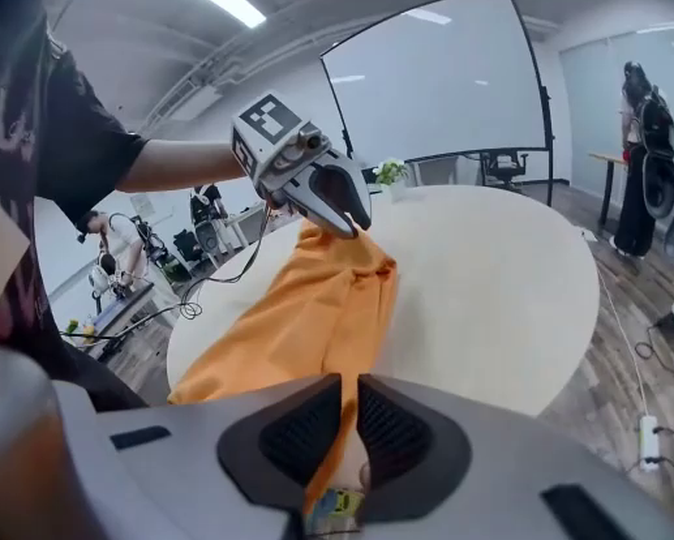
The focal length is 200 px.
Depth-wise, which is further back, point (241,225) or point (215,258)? It would be point (241,225).
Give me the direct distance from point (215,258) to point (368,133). It comes to 336.9 cm.
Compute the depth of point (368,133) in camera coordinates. 115.2 cm from the camera.
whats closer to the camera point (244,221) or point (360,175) Point (360,175).
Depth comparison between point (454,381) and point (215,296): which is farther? Point (215,296) lies farther out.
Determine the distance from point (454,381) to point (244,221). They're about 435.7 cm apart.
